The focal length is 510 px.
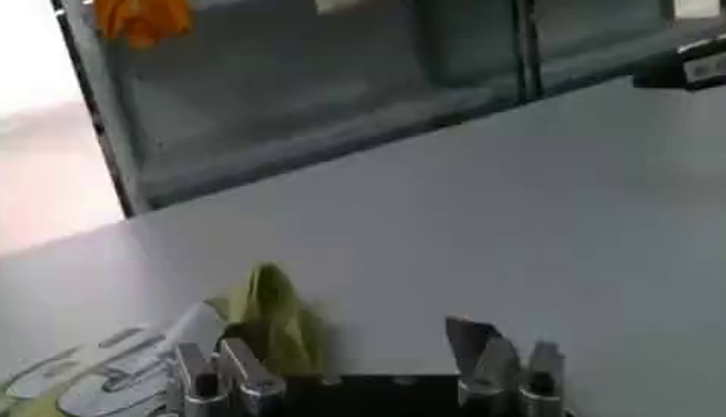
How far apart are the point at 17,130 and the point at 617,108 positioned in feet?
5.296

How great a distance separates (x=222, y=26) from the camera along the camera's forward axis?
4.574ft

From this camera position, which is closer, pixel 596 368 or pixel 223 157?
pixel 596 368

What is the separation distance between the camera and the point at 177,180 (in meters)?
1.096

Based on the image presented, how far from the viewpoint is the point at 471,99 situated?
131.2 cm

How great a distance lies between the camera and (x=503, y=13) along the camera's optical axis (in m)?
1.260

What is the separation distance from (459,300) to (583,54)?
1.490 meters

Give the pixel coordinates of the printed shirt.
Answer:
(19, 411)

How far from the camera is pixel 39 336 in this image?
0.342 m

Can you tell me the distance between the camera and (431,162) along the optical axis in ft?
1.830

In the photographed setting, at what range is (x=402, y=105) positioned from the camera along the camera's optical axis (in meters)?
1.339

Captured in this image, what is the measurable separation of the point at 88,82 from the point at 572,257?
36.63 inches

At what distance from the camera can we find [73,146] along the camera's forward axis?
1536 mm

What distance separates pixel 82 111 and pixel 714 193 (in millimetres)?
1631

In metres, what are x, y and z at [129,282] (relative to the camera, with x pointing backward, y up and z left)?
(-0.405, -0.061, 0.192)

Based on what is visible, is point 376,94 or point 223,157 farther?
point 376,94

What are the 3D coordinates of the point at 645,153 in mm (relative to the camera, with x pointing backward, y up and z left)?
(-456, 48, -244)

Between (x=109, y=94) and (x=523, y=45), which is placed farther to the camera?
(x=109, y=94)
